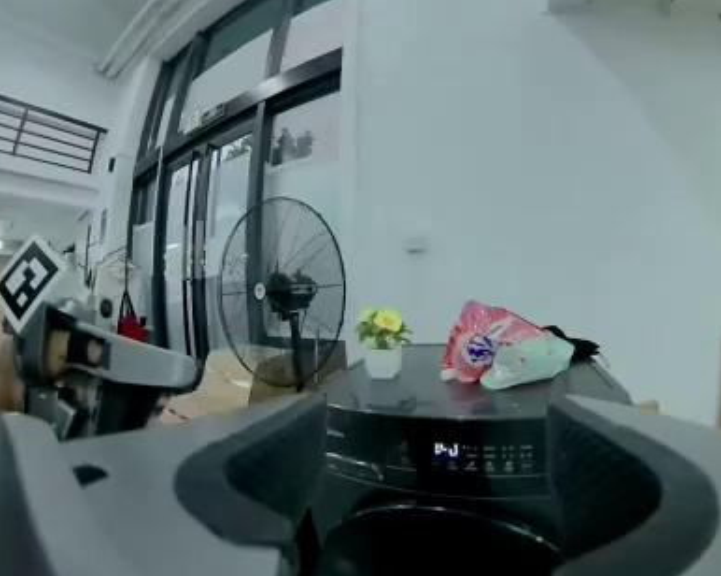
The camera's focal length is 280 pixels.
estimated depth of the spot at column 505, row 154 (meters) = 1.00
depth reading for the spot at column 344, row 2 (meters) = 1.83
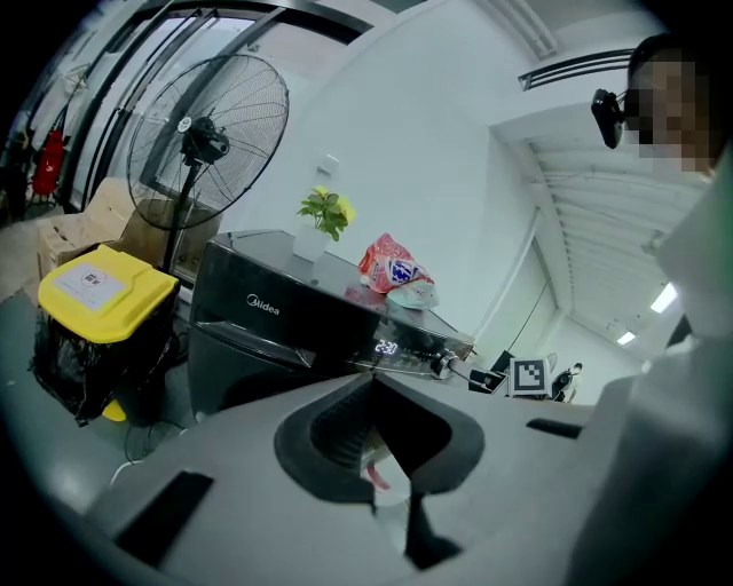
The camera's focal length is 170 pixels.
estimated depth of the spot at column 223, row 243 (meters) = 0.18
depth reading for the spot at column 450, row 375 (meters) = 0.36
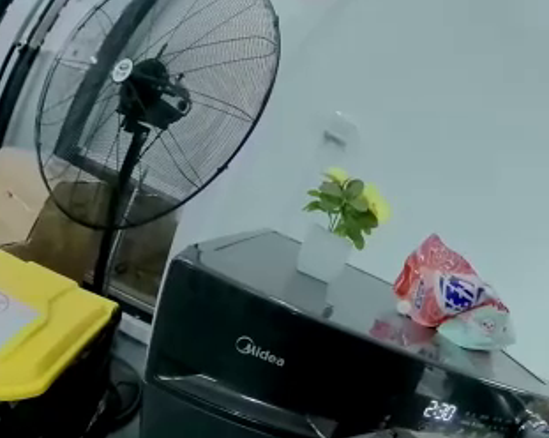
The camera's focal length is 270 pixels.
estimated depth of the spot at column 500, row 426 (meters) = 0.17
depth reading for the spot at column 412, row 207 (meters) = 0.94
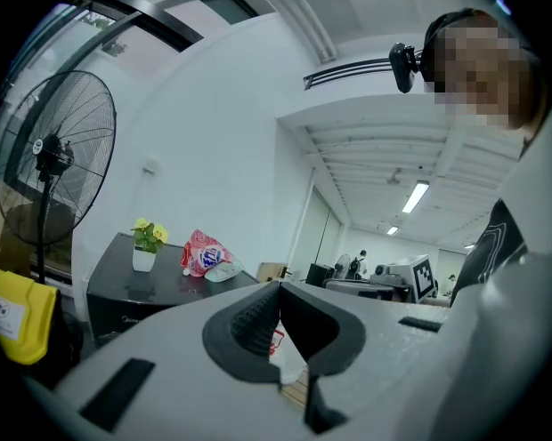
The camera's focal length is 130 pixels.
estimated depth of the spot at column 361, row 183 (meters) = 2.51
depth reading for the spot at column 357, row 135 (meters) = 1.48
